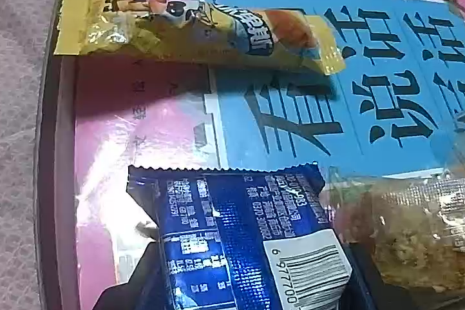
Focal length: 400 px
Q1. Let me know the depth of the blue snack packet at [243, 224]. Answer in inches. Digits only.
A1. 4.2

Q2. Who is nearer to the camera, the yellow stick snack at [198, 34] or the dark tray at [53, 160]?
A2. dark tray

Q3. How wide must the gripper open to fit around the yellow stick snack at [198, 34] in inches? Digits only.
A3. 1.0

